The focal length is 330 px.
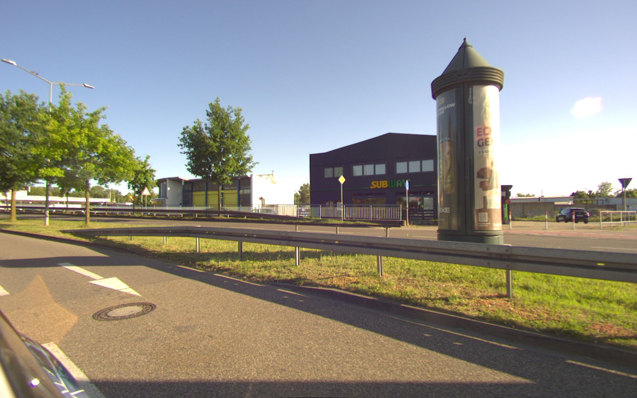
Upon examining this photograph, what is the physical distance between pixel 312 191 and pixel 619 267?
1285 inches

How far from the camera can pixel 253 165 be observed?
94.6 feet

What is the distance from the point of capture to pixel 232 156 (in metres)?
26.9

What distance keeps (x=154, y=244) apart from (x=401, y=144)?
83.6 ft

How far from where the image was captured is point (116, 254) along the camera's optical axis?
9.93m

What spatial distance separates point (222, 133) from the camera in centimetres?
2807

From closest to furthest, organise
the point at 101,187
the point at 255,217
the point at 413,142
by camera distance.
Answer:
the point at 101,187, the point at 255,217, the point at 413,142

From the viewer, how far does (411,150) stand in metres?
30.9

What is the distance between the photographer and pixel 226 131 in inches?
1083

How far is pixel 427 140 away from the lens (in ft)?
99.1

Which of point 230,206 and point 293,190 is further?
point 293,190

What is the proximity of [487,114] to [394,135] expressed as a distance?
2439cm

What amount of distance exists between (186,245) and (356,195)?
78.6 ft

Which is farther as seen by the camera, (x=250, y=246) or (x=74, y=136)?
(x=74, y=136)

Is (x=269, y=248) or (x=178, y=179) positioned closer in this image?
(x=269, y=248)

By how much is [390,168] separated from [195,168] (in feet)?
58.7

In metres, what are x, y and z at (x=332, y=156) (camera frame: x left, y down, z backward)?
(-1.97, -4.27, -34.78)

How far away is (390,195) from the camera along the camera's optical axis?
104 feet

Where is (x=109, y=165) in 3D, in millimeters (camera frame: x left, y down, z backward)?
(12260, -1863, -19876)

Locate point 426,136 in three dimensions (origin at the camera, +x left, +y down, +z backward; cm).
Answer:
(-1034, -544, -3018)

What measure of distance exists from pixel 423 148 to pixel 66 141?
26.6m

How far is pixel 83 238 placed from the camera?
537 inches

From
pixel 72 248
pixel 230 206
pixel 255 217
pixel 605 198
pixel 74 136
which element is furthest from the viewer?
pixel 605 198
